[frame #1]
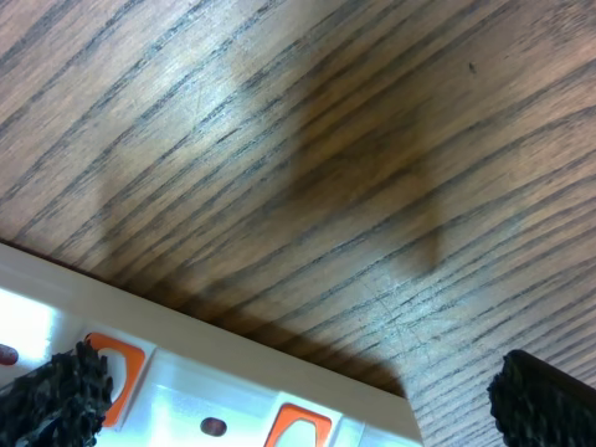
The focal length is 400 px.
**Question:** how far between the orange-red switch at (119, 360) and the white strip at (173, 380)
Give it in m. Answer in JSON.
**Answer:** {"estimate_m": 0.014}

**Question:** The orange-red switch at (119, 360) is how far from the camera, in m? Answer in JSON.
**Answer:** {"estimate_m": 0.101}

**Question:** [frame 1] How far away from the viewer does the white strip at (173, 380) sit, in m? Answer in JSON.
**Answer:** {"estimate_m": 0.103}

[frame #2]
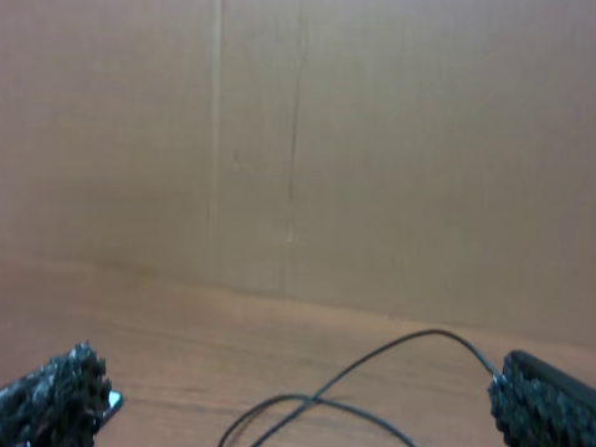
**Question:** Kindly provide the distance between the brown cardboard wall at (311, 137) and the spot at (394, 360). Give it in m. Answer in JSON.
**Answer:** {"estimate_m": 0.350}

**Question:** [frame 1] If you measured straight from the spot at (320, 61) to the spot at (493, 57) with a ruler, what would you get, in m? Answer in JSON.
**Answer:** {"estimate_m": 0.042}

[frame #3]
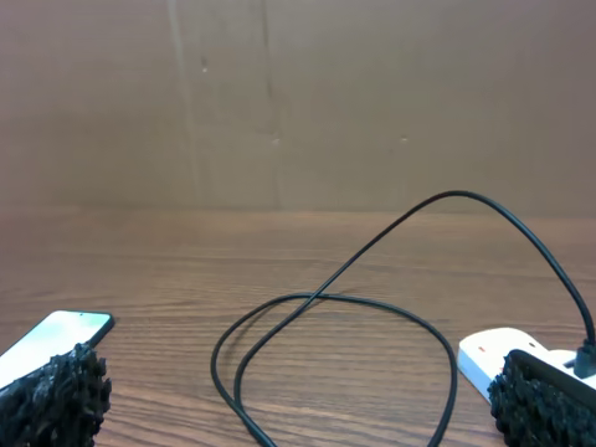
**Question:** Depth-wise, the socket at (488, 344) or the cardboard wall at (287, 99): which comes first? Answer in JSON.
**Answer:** {"estimate": "socket"}

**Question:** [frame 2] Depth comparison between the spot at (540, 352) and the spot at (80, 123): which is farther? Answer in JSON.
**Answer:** {"estimate": "spot at (80, 123)"}

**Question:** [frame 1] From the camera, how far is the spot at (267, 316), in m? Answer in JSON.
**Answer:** {"estimate_m": 0.121}

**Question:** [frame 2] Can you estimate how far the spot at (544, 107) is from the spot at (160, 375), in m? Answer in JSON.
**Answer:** {"estimate_m": 0.613}

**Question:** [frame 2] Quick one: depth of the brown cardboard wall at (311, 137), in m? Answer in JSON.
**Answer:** {"estimate_m": 0.629}

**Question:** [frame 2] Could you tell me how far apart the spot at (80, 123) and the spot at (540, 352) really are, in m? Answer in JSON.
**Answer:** {"estimate_m": 0.849}

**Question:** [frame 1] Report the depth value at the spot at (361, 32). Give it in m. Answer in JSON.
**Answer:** {"estimate_m": 0.093}

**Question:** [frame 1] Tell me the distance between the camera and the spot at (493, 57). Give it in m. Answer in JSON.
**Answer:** {"estimate_m": 0.095}

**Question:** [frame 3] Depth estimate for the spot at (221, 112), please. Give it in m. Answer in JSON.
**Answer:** {"estimate_m": 0.619}

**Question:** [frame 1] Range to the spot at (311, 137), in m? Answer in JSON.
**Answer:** {"estimate_m": 0.102}

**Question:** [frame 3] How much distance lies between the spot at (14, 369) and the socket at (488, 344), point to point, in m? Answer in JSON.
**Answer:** {"estimate_m": 0.407}

